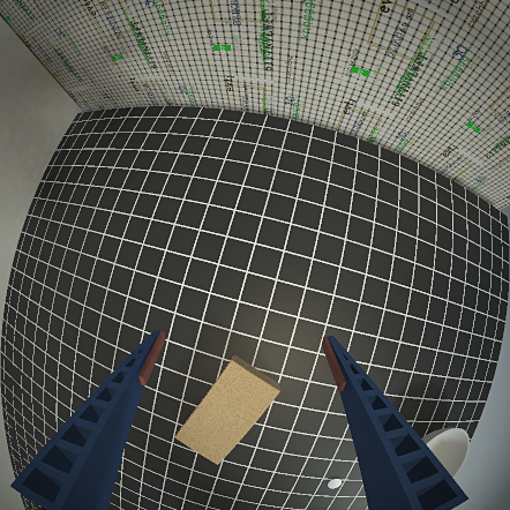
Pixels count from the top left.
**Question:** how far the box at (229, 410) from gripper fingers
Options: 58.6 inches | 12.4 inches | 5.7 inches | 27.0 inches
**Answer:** 5.7 inches

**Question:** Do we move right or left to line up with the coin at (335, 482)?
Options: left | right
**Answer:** right

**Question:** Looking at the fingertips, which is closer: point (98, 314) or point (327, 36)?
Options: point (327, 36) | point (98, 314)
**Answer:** point (98, 314)

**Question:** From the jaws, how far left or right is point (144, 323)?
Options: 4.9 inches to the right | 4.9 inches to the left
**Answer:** 4.9 inches to the left

